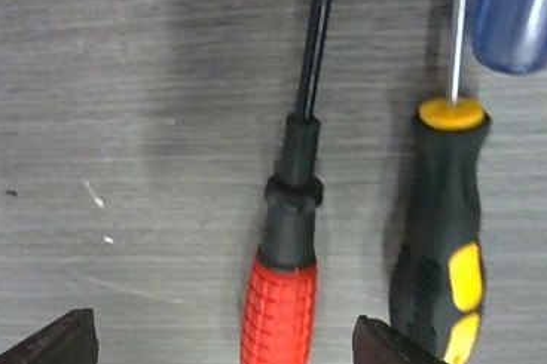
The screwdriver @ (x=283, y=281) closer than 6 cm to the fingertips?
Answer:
Yes
